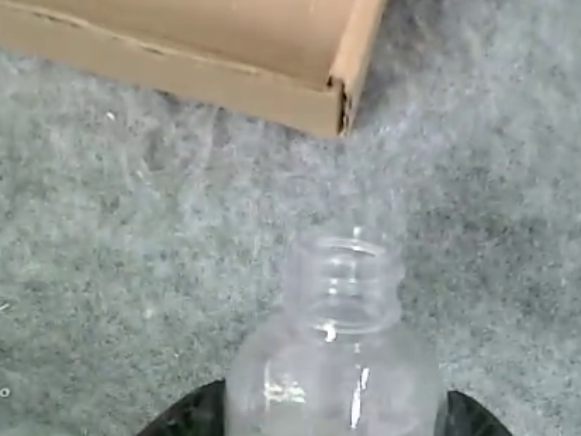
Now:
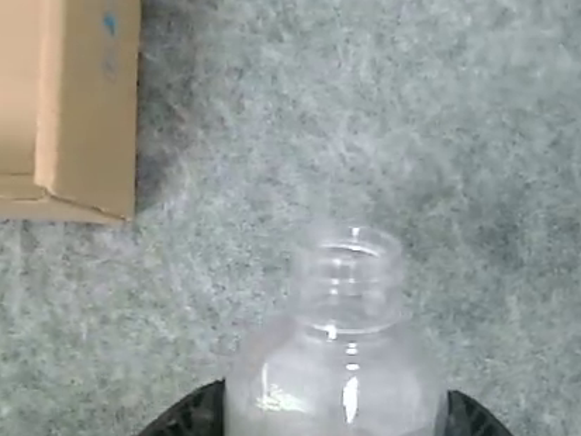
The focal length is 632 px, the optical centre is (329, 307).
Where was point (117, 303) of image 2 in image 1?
[298, 224]
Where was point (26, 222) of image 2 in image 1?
[221, 112]
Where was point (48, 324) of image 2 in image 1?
[218, 229]
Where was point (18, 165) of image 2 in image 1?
[229, 46]
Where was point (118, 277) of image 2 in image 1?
[308, 197]
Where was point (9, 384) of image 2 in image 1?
[160, 285]
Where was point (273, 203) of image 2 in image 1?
[496, 156]
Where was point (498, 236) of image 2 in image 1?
out of view
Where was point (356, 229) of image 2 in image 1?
moved
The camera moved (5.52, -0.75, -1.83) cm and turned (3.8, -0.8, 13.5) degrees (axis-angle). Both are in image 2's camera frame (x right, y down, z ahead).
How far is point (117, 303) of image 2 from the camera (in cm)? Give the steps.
In image 1: (298, 224)
Lens distortion: small
Without the rotation = (298, 224) rotated by (-3.8, 0.8, -13.5) degrees = (293, 274)
Shift in x = 293 - 117 = 176 px
Pixels from centre = 293 - 329 = -36 px
Depth = (focal length * move right - pixels from centre * move ahead) / shift = (632 * 5.52 - (-36) * (-1.83)) / 176 = (3488.64 - 65.88) / 176 = 3422.76 / 176 = 19.4 cm
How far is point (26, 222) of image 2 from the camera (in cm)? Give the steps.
In image 1: (221, 112)
Lens distortion: small
Without the rotation = (221, 112) rotated by (-3.8, 0.8, -13.5) degrees = (195, 186)
Shift in x = 195 - 26 = 169 px
Pixels from centre = 195 - 329 = -134 px
Depth = (focal length * move right - pixels from centre * move ahead) / shift = (632 * 5.52 - (-134) * (-1.83)) / 169 = (3488.64 - 245.22) / 169 = 3243.42 / 169 = 19.2 cm
